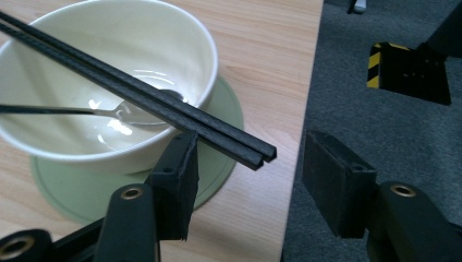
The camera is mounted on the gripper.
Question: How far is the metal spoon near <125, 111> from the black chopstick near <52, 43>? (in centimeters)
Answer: The distance of the metal spoon near <125, 111> from the black chopstick near <52, 43> is about 5.6 cm.

